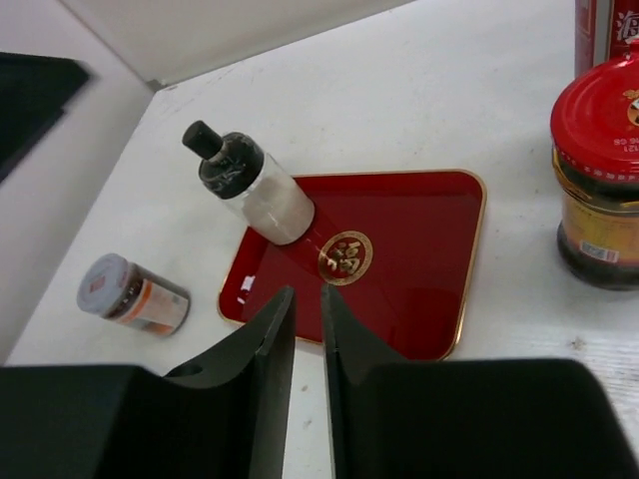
1. distance camera the point at 17,133
(in mm) A rough figure will do.
Approximately 179 mm
2. Please report the distance between the lens and the point at 462,59. (in mm) A rough figure will do.
Approximately 411 mm
3. Depth estimate for the point at 385,96, please. (in mm) A rough figure will do.
Approximately 444 mm
4. Between the point at 594,145 and the point at 514,136, how much farther out is the latter in mm? A rough figure will do.
Approximately 177 mm
